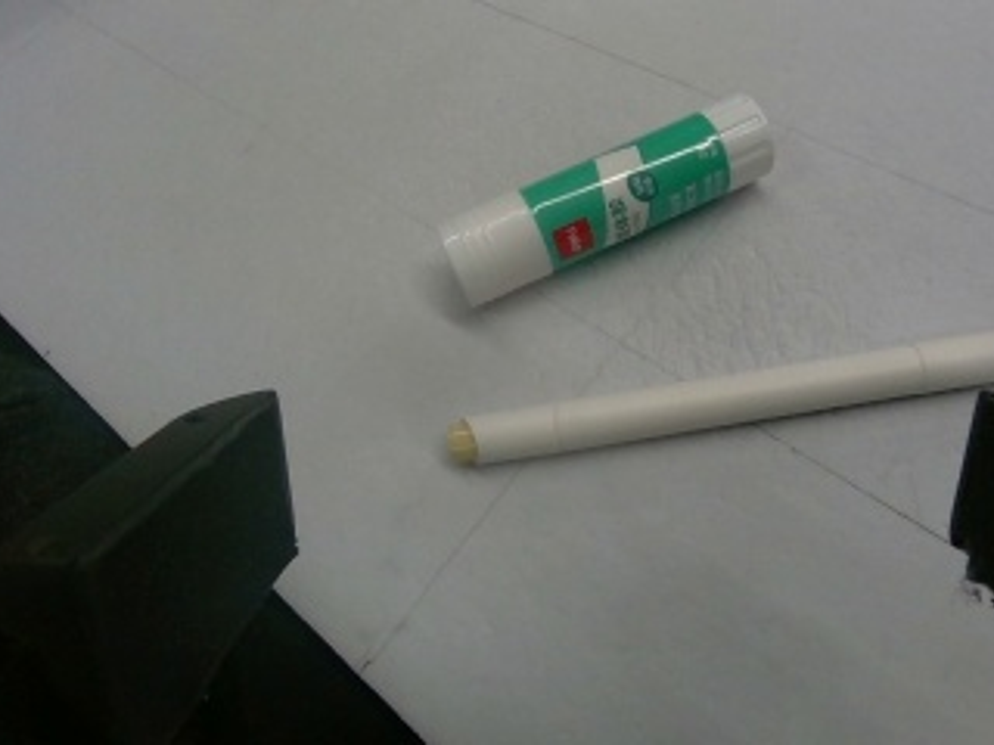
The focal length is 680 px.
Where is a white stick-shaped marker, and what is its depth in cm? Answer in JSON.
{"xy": [740, 392], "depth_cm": 17.1}
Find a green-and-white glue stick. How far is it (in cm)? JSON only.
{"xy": [607, 203], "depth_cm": 18.6}
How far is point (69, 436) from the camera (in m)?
0.204
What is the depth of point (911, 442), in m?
0.169
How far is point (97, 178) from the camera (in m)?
0.253
